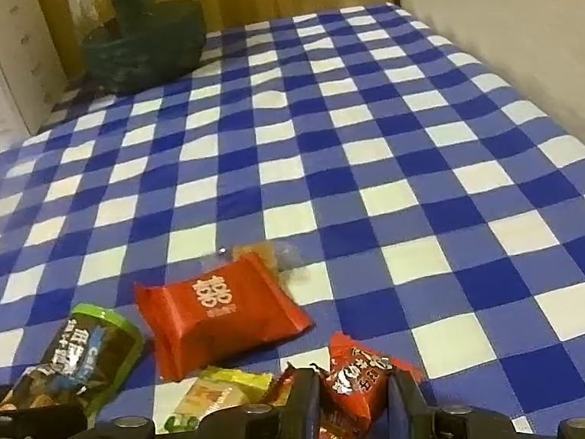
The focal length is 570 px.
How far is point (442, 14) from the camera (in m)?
0.525
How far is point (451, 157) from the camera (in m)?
0.339
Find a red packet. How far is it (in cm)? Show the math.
Position in the image: (233, 309)
Edges: (210, 271), (238, 354)
Apparent span = √((238 - 210)² + (354 - 271)²) = 88 px
Actual span ≈ 3.6 cm
Distance = focal length × actual span / apparent span = 570 × 3.6 / 88 = 23.3 cm
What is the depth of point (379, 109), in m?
0.407
